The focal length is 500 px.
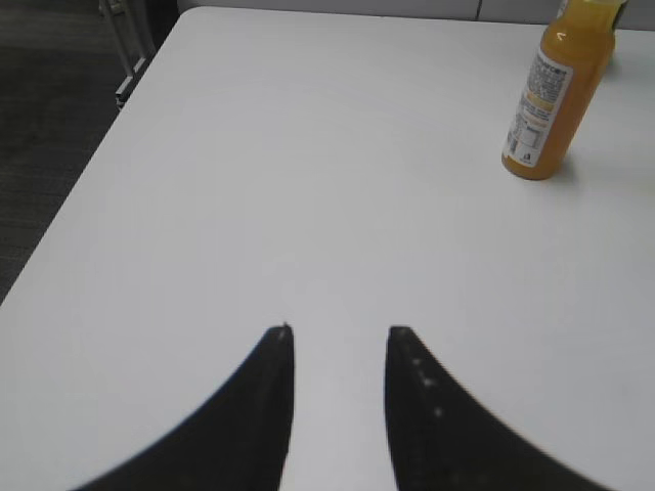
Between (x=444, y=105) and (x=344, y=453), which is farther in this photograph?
(x=444, y=105)

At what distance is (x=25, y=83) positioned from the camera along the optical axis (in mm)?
1694

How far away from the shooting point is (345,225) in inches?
17.70

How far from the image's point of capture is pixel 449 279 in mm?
407

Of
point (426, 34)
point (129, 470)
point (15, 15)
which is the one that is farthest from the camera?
point (15, 15)

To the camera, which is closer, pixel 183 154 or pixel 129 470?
pixel 129 470

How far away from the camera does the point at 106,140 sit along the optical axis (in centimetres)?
53.9

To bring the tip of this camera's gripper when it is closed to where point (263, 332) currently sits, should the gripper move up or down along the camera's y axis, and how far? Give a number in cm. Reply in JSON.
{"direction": "down", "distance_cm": 4.5}

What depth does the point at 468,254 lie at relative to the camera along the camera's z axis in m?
0.423

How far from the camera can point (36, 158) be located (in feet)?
4.747

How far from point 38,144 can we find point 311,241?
1366mm

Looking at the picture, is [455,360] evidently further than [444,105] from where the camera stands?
No

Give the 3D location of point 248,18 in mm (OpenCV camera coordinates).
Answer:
(-113, -292, 694)

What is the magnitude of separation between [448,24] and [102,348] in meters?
0.560

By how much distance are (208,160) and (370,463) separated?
1.080 ft

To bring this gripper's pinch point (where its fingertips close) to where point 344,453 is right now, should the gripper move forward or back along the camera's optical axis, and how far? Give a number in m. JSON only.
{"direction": "forward", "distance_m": 0.206}

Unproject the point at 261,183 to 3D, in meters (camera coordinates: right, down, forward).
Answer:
(-0.067, -0.047, 0.488)

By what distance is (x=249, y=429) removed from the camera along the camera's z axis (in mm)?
76

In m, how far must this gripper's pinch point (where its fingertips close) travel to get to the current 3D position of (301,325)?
0.271

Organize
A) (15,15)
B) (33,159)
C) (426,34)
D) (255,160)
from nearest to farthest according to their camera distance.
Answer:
(255,160)
(426,34)
(33,159)
(15,15)

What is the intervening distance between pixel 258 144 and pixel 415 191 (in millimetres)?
172

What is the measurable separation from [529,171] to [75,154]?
134.7 centimetres

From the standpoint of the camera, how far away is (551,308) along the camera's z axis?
387 mm

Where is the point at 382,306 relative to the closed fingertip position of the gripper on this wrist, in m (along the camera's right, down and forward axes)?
(0.038, 0.027, 0.274)

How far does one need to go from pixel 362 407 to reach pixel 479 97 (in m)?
0.373

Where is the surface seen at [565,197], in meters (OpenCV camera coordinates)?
(0.213, -0.030, 0.458)

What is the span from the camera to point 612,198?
45.4 cm
